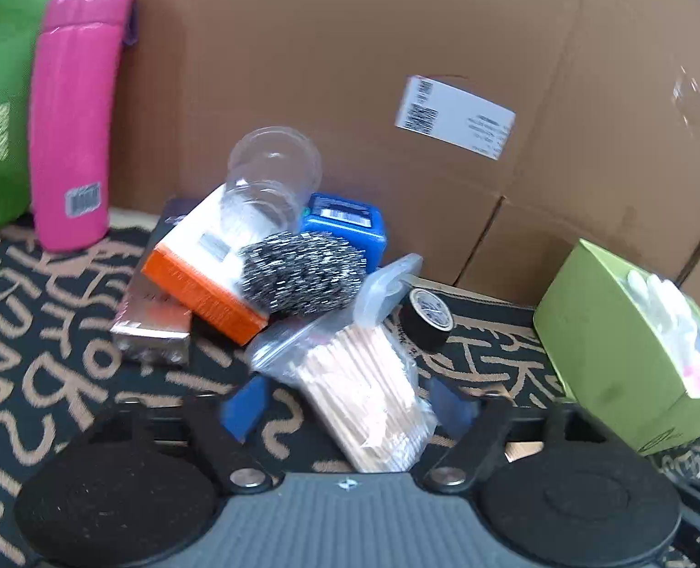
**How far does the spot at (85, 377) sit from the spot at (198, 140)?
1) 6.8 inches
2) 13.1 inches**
1) 6.8 inches

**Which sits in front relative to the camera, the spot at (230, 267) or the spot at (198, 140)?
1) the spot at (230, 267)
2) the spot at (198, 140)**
1) the spot at (230, 267)

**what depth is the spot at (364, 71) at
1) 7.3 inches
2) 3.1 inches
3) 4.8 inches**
1) 7.3 inches

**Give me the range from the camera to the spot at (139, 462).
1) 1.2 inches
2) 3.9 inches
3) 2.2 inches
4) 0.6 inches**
3) 2.2 inches

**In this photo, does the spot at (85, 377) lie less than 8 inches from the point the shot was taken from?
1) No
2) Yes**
2) Yes

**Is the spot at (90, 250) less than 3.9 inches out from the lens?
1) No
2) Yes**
1) No

